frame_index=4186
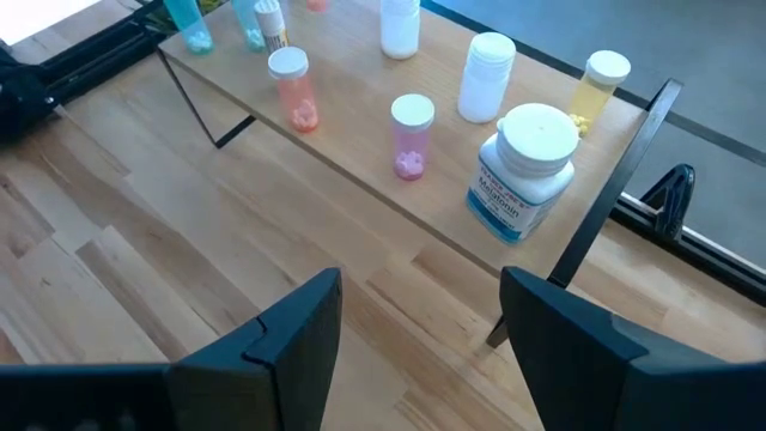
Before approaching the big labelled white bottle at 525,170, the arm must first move 5.9 cm to the right and 0.8 cm up.
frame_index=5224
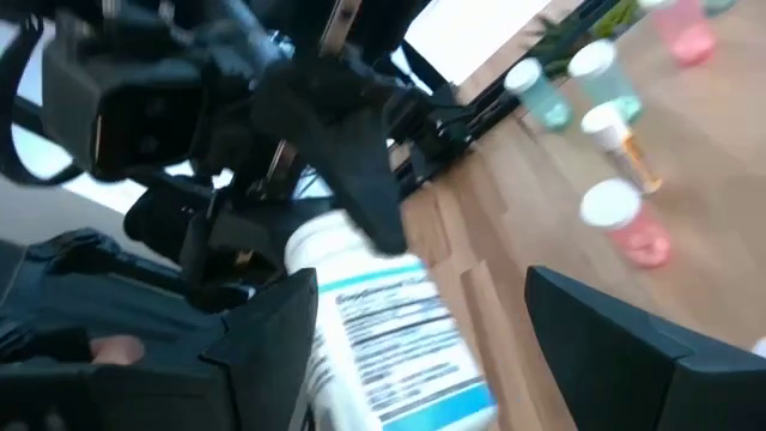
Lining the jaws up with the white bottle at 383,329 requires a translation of 1.3 cm to the left and 2.0 cm down.
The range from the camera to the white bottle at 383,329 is 12.1 cm.
